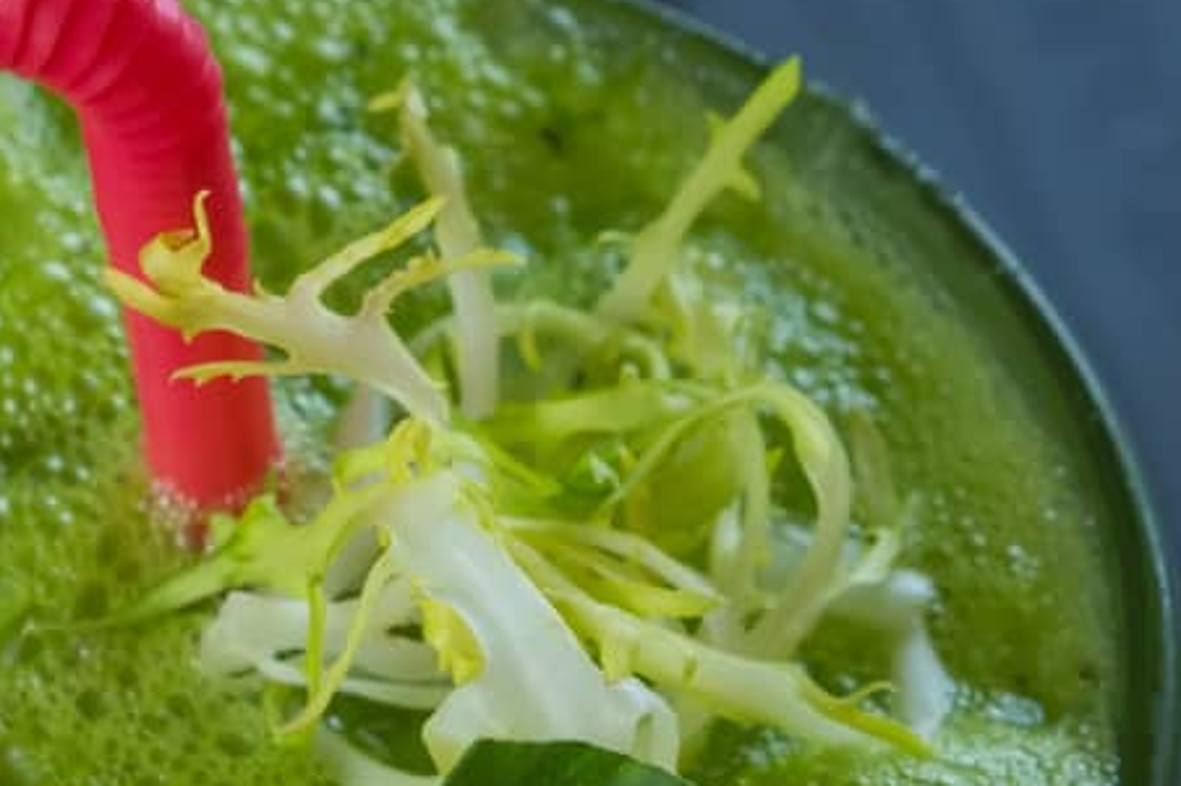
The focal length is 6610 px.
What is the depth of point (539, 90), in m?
0.334
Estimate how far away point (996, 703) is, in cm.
31.0
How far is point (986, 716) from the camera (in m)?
0.309
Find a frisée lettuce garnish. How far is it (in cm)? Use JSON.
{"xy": [544, 494], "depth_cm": 30.1}
